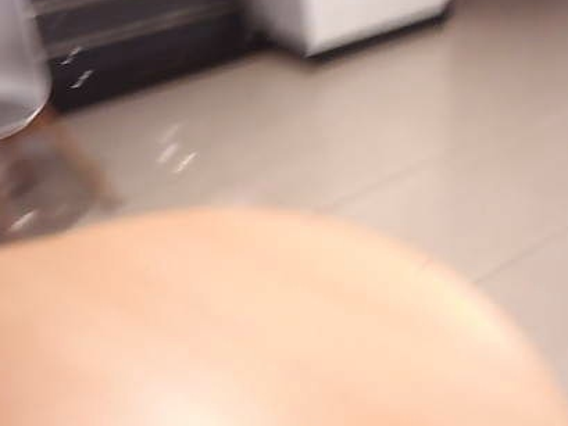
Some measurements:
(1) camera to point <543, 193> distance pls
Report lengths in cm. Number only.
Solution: 206.3
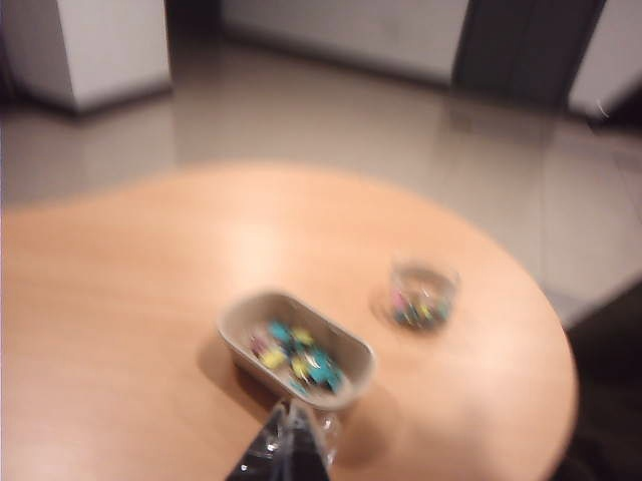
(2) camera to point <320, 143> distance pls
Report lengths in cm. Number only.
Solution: 312.9
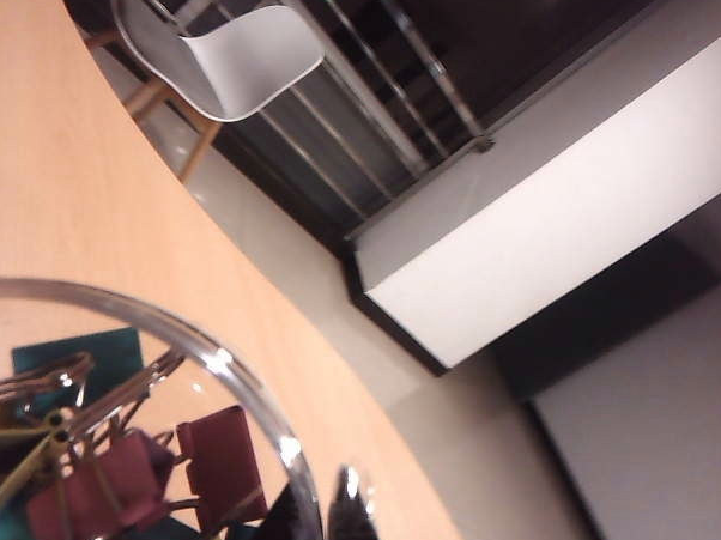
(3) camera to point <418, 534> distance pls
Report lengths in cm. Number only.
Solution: 49.6
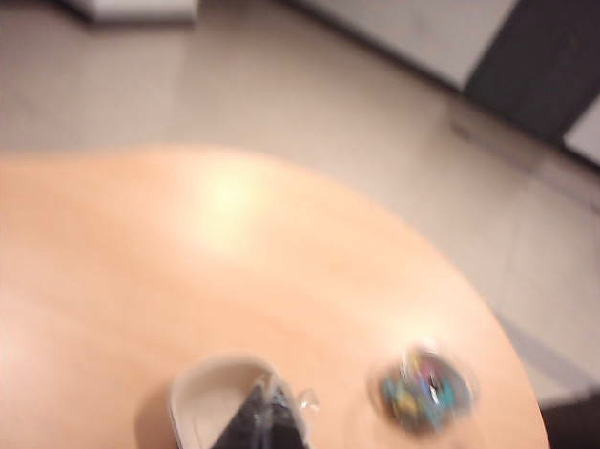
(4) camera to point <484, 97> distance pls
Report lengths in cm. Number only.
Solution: 431.4
